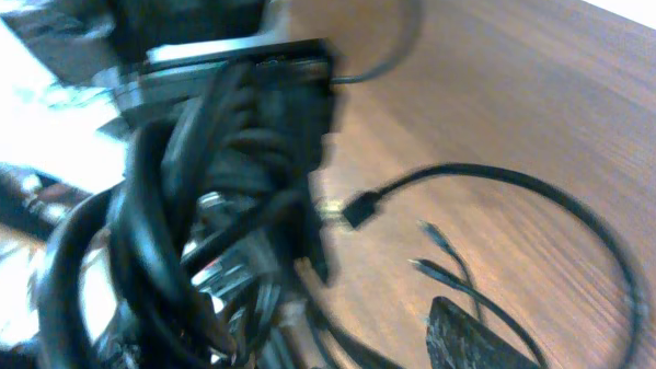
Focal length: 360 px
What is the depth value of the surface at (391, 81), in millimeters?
662 mm.
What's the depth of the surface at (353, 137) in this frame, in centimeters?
61.1 cm.
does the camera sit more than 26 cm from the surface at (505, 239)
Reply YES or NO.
YES.
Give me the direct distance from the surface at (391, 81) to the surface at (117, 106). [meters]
0.589 m.
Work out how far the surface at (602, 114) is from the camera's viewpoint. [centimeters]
51.8 cm.
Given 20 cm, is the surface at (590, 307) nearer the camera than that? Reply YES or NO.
NO.
